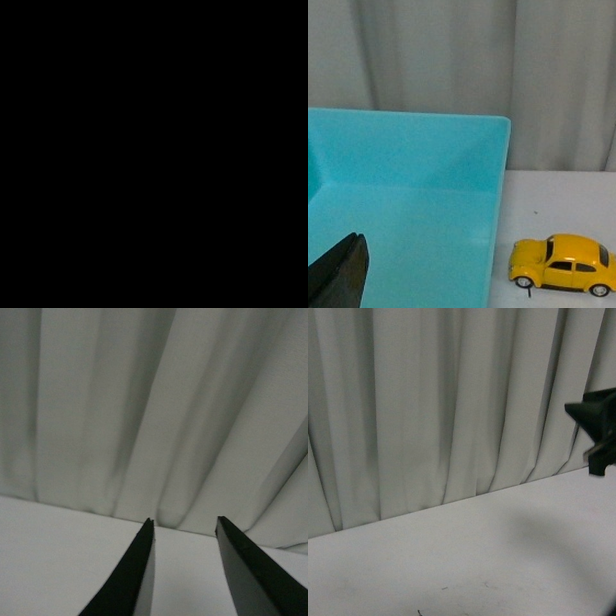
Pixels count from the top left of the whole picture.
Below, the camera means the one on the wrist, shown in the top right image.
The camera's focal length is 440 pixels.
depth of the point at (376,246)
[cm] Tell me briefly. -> Roughly 46.1 centimeters from the viewpoint.
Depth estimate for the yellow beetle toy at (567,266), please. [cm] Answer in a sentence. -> The camera is 39.2 centimeters from the yellow beetle toy at (567,266).
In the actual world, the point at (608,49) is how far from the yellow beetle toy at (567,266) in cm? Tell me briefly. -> About 23.0 centimeters, straight-line.
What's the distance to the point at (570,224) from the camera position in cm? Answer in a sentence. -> It's roughly 48.3 centimeters from the lens.
